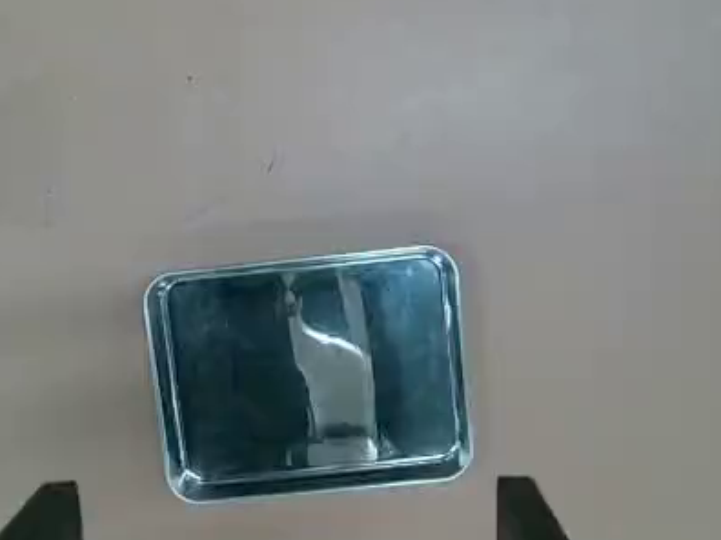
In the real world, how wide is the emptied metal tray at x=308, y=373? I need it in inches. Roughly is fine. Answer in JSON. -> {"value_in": 10}
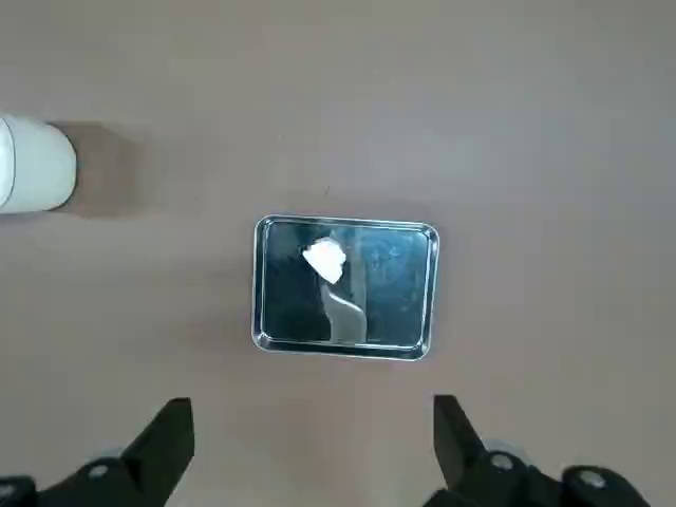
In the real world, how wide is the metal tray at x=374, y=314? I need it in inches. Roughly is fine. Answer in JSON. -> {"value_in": 10}
